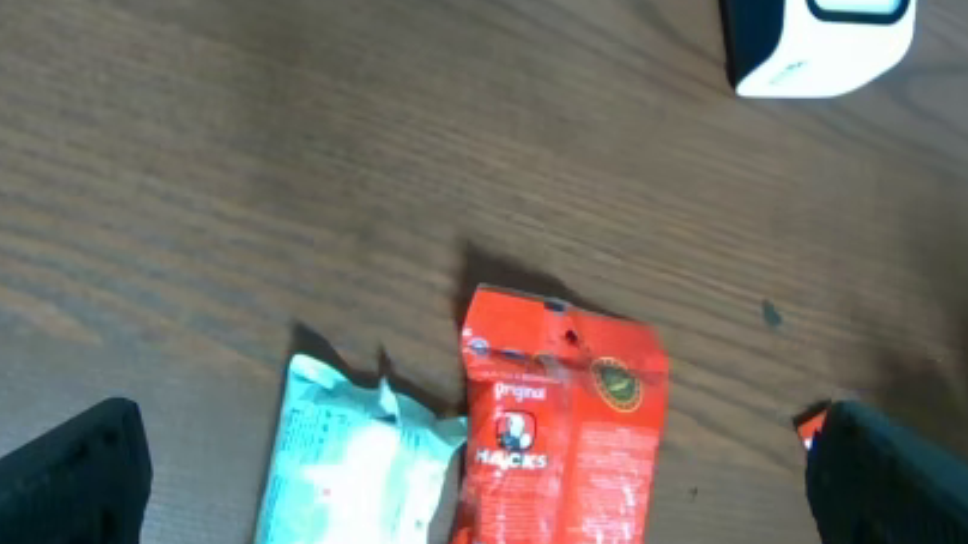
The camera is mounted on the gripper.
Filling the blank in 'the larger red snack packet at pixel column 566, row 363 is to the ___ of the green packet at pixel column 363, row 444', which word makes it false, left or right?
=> left
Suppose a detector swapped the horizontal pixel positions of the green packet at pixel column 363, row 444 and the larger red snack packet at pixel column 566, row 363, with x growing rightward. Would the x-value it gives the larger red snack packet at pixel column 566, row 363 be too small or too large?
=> too small
